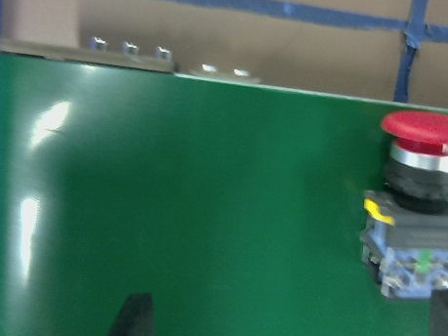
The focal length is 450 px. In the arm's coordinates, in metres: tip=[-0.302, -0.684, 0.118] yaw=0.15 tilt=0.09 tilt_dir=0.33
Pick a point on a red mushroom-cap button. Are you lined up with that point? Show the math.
Red mushroom-cap button: at (424, 133)
Where the gripper would land: (269, 251)
Error right in the image ≈ 0.070 m
Error up in the image ≈ 0.054 m
Image right, in the arm's axes = (cos(yaw), sin(yaw)) = (cos(0.15), sin(0.15)) = (0.989, 0.149)
Image up, in the arm's axes = (-sin(yaw), cos(yaw)) = (-0.149, 0.989)
Move = error right * image right + error up * image up = 0.070 * (0.989, 0.149) + 0.054 * (-0.149, 0.989) = (0.061, 0.064) m
Target = tip + move = (-0.302, -0.684) + (0.061, 0.064) = (-0.241, -0.620) m
Length of the move = sqrt(0.061^2 + 0.064^2) = 0.088 m
Lined up (within 0.02 m)? 0.088 >= 0.02, so no
